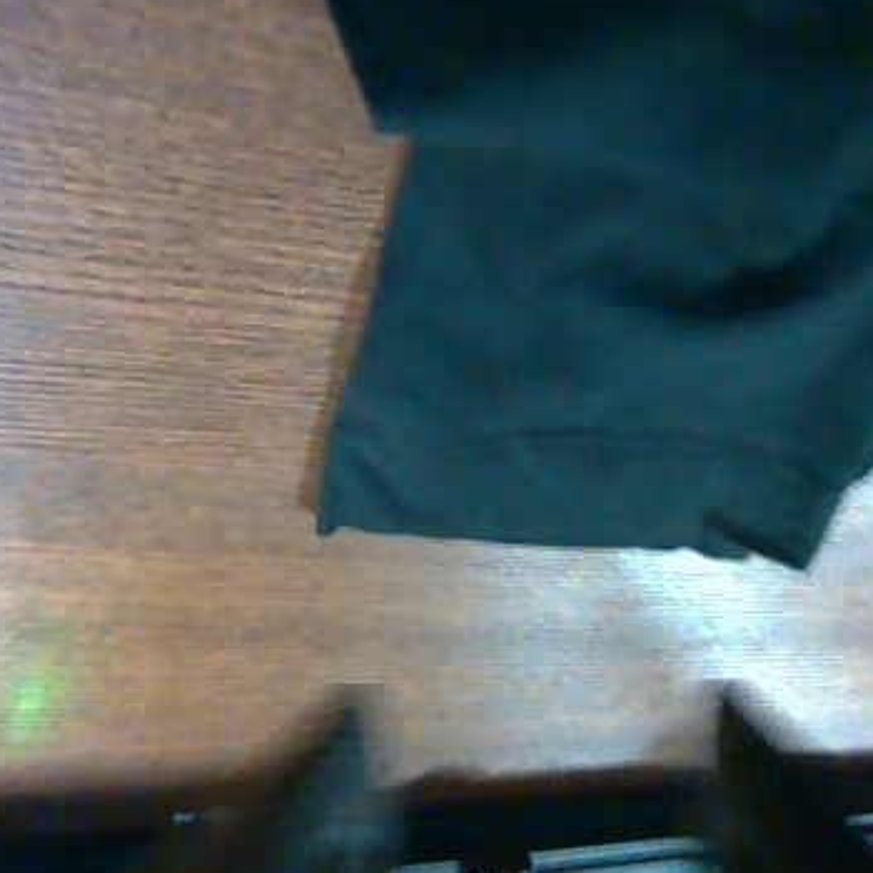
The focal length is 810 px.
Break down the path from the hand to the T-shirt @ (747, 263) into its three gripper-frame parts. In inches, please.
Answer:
right 1.6; up 1.3; forward 3.5
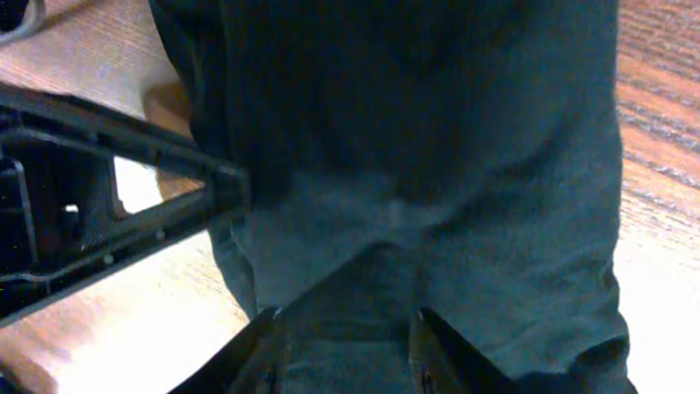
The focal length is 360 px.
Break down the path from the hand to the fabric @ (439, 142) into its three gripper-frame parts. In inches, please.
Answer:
right 1.3; up 1.4; forward 2.1
